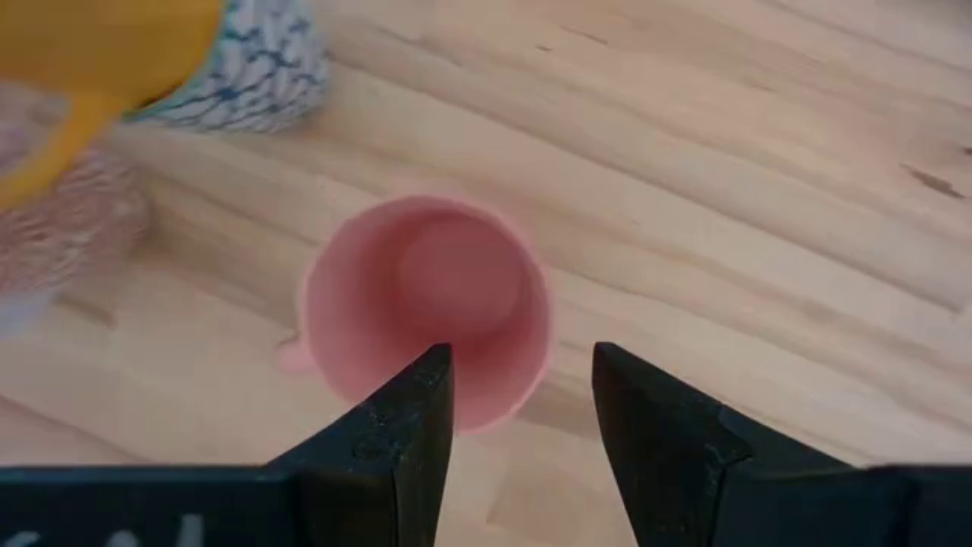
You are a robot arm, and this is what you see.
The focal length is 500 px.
If the pink mug at 427,278 were picked up and set down at the yellow-patterned mug at 204,66, it would have traveled across the image to the left.
The answer for where the yellow-patterned mug at 204,66 is vertically in the image relative to the pink mug at 427,278 is up.
Pushing the yellow-patterned mug at 204,66 to the pink mug at 427,278 moves it, in depth from the camera, farther
